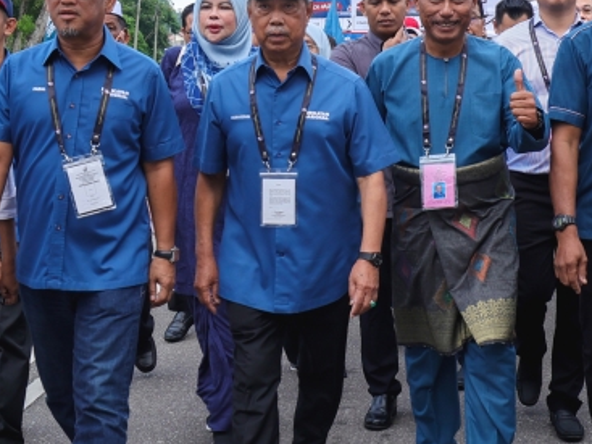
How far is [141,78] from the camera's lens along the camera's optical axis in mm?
3921

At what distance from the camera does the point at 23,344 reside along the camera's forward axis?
199 inches

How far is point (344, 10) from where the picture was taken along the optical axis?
14.5 metres

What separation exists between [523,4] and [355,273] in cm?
422

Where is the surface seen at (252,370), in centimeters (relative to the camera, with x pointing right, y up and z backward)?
(-15, -52, -393)

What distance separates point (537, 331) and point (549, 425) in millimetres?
539

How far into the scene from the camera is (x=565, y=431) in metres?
5.00

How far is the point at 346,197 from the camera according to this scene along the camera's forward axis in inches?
159

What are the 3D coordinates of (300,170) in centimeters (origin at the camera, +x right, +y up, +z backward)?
(2, 19, -397)

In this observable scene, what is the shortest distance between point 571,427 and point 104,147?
101 inches

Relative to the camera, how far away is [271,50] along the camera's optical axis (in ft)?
13.0

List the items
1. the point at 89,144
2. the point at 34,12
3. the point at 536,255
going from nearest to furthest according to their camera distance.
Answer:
1. the point at 89,144
2. the point at 536,255
3. the point at 34,12

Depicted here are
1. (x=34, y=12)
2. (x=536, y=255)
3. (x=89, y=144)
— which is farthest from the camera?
(x=34, y=12)

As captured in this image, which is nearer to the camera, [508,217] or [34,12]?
[508,217]

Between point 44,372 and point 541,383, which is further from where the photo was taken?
point 541,383

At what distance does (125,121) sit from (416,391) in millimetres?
1574

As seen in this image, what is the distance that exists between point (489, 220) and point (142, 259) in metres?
1.30

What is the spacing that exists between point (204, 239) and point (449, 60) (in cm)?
118

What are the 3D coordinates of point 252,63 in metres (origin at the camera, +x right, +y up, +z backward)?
(-0.16, 0.59, -4.01)

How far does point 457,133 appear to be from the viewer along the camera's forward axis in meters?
4.16

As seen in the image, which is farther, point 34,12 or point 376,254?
point 34,12

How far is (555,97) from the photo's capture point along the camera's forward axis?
419 centimetres

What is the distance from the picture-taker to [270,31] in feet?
12.9
